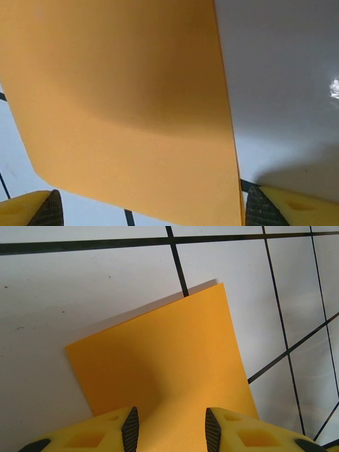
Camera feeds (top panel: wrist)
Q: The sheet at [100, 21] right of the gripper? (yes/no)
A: no
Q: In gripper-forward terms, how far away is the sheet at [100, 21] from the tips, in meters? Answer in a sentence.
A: The along-axis distance from the fingertips to the sheet at [100, 21] works out to 0.025 m.
